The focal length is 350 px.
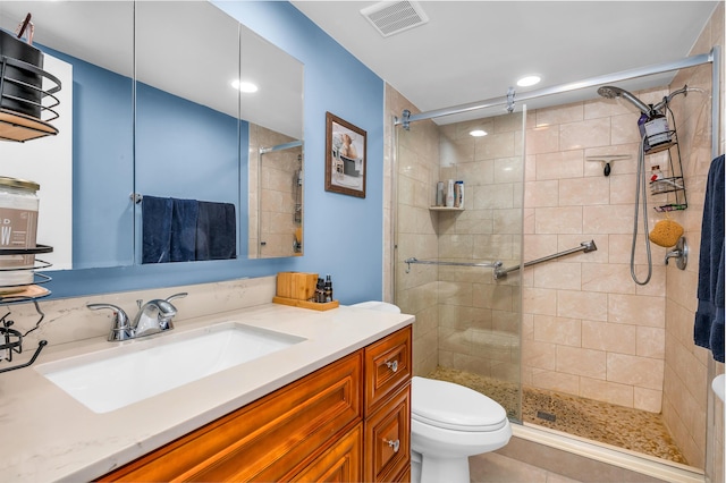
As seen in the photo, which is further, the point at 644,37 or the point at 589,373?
the point at 589,373

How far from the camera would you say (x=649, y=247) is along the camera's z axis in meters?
2.33

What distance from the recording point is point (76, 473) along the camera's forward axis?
0.44 meters

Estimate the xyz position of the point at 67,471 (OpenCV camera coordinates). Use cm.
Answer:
(-37, 29, 44)

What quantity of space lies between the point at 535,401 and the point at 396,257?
147 cm

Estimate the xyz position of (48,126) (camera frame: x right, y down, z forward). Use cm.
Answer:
(-64, -23, 71)

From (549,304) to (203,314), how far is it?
256cm

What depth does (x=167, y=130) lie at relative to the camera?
1.10 meters

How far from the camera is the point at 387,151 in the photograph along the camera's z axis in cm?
234

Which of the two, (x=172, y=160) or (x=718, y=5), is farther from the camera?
(x=718, y=5)

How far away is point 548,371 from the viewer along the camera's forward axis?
275cm

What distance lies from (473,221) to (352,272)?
100 cm

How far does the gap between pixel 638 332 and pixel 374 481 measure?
7.67 ft

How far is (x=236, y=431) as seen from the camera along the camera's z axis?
2.15 ft

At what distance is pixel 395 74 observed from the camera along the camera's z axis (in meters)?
2.22

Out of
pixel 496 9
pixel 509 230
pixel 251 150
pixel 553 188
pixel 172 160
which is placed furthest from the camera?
pixel 553 188

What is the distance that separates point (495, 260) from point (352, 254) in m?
1.02

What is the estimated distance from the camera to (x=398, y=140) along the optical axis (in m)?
2.42

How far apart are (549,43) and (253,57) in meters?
1.57

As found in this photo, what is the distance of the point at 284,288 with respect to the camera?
1484 mm

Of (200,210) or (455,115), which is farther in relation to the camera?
(455,115)

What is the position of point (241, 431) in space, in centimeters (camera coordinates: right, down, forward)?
(-23, 36, 66)

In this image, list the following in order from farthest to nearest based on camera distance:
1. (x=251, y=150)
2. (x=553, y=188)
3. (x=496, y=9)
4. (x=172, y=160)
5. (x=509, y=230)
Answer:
(x=553, y=188) → (x=509, y=230) → (x=496, y=9) → (x=251, y=150) → (x=172, y=160)
